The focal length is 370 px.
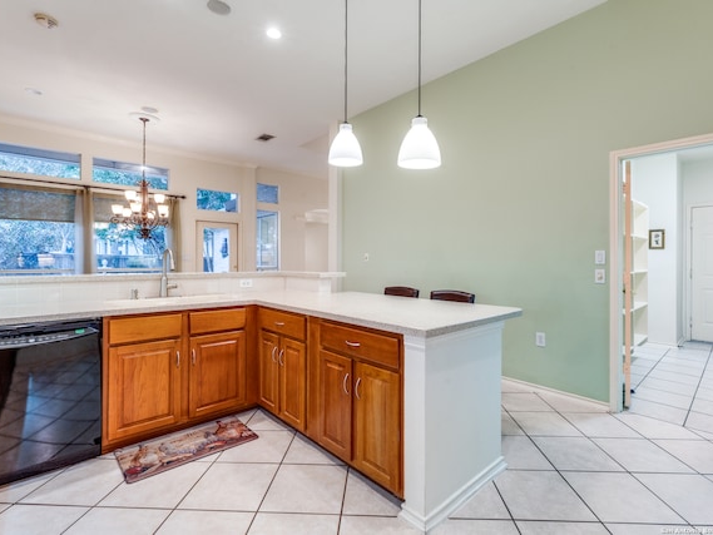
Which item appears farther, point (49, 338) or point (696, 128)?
point (696, 128)

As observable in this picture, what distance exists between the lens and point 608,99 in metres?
2.71

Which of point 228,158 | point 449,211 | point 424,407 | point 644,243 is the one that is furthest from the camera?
point 228,158

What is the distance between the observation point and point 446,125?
12.5ft

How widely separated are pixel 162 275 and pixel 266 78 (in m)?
2.44

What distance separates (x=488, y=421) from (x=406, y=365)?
26.4 inches

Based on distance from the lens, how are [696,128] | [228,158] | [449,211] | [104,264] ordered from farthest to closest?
[228,158] > [104,264] > [449,211] > [696,128]

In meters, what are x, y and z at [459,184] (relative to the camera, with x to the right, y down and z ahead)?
(1.05, -0.84, 3.70)

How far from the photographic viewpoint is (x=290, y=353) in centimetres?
238

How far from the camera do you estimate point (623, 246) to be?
2.76 metres

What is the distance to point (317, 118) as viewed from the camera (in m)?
5.12

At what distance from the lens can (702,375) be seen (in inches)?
141

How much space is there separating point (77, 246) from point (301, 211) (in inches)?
167

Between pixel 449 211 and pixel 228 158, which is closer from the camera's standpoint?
pixel 449 211

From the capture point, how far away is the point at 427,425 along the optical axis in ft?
5.18

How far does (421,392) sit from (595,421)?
183 cm

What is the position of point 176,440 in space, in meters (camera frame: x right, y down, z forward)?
(-1.16, 1.11, 2.39)

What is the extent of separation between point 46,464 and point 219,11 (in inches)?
129

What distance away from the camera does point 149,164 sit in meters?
6.46

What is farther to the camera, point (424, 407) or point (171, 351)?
point (171, 351)

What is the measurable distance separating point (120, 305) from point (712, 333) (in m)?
6.99

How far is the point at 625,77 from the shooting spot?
2.62m

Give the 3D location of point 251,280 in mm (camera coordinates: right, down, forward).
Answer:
(-943, 113, 3323)
